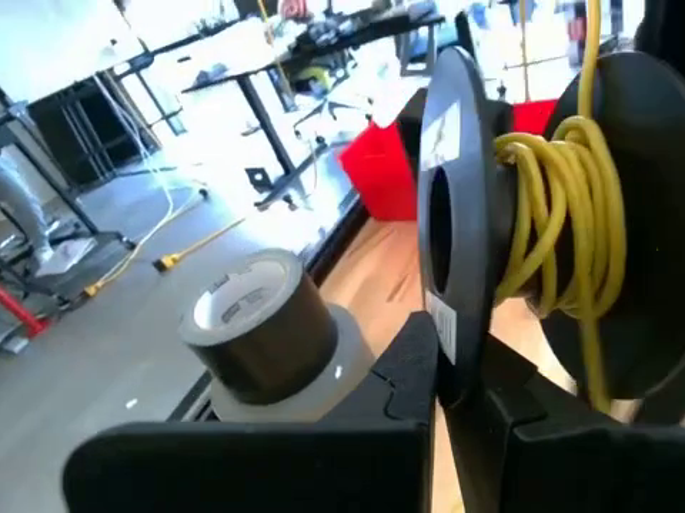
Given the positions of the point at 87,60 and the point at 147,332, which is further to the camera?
the point at 87,60

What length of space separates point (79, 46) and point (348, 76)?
6.727 ft

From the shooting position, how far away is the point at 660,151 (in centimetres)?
8.4

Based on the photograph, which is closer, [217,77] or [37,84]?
[217,77]

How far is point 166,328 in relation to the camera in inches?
88.61

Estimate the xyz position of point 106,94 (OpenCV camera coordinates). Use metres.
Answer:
(-1.886, -1.303, 3.905)

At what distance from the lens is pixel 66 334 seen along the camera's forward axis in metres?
2.588

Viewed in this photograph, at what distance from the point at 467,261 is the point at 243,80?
2.979 m

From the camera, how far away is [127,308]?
2.571 m

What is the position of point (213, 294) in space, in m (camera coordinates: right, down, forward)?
(-0.105, 0.031, 0.392)

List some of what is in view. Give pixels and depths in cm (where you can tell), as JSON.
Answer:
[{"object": "black spool", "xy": [672, 228], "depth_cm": 8.2}, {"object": "yellow cord", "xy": [550, 215]}]

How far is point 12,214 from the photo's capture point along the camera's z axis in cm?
314.1

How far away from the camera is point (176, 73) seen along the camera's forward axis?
8.883ft

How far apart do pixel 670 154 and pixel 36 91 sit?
440.3 centimetres

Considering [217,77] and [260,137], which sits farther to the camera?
[260,137]

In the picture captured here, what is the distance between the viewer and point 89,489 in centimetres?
3.9

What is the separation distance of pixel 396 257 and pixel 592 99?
441 mm

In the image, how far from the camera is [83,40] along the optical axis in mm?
3703
